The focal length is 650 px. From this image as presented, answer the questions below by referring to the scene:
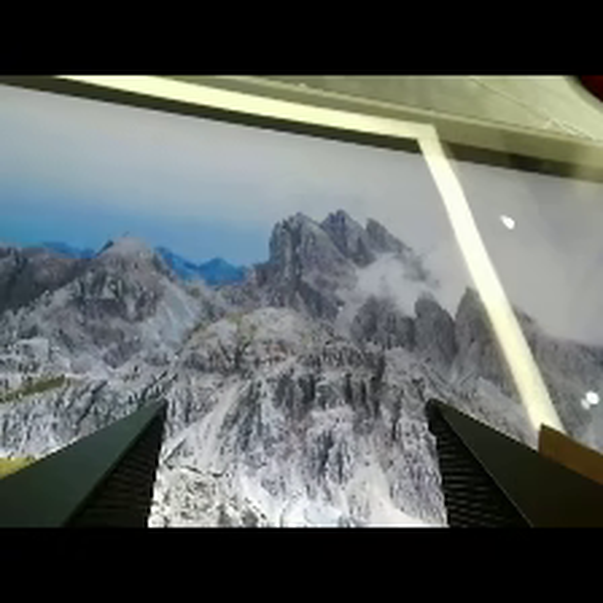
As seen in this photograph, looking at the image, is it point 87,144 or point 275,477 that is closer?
point 275,477

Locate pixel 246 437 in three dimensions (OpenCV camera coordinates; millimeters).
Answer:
(-31, 109, 562)

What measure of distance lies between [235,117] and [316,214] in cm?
19.0

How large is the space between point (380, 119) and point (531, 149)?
232 mm

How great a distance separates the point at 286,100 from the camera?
893 millimetres

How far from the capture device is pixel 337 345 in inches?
25.49

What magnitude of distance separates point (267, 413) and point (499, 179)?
51.2cm

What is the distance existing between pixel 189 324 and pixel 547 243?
0.480 meters

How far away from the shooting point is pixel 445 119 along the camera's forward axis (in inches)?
37.41

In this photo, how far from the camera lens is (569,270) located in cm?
79.7

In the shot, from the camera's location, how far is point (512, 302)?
74.2 centimetres

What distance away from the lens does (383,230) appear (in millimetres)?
768

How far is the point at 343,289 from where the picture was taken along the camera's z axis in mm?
695

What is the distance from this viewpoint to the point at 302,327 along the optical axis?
652mm

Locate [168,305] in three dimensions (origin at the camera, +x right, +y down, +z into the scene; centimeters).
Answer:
(-11.0, -0.6, 62.8)

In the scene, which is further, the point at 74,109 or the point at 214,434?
the point at 74,109

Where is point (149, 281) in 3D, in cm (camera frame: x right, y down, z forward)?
(-13.1, -3.0, 64.0)

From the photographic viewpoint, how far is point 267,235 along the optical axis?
71.9 cm

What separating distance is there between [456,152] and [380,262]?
0.890 ft

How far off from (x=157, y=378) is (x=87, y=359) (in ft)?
0.207

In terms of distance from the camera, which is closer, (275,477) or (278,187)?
(275,477)
